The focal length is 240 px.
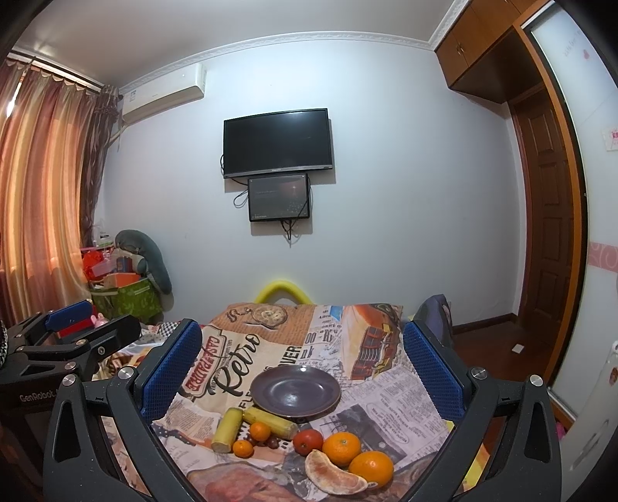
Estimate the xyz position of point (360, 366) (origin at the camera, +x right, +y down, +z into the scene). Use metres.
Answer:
(0.148, 0.282, 0.553)

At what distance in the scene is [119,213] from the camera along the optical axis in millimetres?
1642

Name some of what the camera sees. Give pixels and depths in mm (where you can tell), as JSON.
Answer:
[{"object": "empty dark purple plate", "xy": [296, 391], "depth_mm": 470}, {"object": "peeled pomelo segment", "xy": [334, 476]}, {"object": "red tomato", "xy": [308, 441], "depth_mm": 294}]

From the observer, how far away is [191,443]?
0.286 metres

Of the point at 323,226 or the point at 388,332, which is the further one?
the point at 323,226

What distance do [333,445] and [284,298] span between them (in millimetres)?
1347

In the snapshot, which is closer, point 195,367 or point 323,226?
point 195,367

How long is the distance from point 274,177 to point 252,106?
61.7 centimetres

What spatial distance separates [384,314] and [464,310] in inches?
51.96

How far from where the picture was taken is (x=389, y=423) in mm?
345

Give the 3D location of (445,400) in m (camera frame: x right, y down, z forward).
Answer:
(0.055, 0.056, 0.067)

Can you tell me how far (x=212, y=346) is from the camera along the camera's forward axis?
649 mm

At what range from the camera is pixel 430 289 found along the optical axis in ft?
5.162

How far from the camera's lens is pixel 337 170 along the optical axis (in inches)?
59.21

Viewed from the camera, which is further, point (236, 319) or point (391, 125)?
point (391, 125)

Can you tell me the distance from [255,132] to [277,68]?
618 mm

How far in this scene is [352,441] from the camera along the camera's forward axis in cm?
28.6

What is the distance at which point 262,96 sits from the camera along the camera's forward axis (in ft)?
4.761
